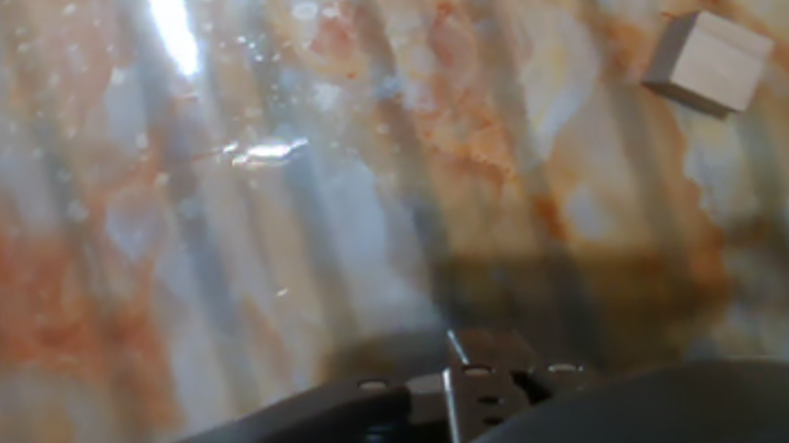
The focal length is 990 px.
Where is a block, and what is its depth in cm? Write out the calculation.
Pixel: (711, 53)
Edge pixels: (658, 42), (757, 83)
Size in pixels = √((757 - 658)² + (83 - 42)²) = 107 px
Real size ≈ 4.0 cm
Distance from the camera = focal length · real size / size in pixels = 990 · 4.0 / 107 = 37.0 cm
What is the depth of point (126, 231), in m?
0.40
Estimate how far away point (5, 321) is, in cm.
39.4
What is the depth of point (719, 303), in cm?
40.1
